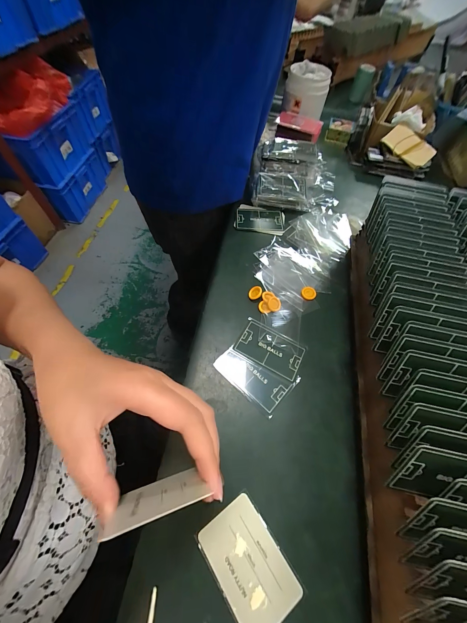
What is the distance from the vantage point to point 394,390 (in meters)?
0.213

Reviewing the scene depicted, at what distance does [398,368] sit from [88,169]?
1840mm

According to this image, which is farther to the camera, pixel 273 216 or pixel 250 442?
pixel 273 216

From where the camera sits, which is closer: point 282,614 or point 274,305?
point 282,614

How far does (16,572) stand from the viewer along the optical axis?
0.225m

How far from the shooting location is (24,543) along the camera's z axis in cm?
23.3

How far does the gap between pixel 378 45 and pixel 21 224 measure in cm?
146.0

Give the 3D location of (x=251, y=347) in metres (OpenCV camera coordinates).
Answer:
(0.022, 0.046, 0.303)

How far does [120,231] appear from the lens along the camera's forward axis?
1485 millimetres

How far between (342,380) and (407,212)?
217mm

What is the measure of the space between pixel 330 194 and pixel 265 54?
0.251 metres

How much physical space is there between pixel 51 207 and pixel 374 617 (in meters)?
1.769

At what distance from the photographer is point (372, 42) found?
60.0 cm

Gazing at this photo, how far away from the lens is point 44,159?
1.175 metres

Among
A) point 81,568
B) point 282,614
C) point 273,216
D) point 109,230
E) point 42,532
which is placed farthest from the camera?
point 109,230

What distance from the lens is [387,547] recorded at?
19.5cm

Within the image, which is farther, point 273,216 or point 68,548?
point 273,216

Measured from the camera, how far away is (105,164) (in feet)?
5.537

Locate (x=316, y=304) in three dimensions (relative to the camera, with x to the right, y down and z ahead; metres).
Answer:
(0.120, -0.010, 0.345)

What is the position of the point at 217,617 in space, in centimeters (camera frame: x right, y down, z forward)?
(-1.3, 24.5, 19.1)

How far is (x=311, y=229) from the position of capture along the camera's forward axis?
0.418 m

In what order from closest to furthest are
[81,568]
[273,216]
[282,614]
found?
[282,614] < [81,568] < [273,216]

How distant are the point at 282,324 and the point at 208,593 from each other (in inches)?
10.46
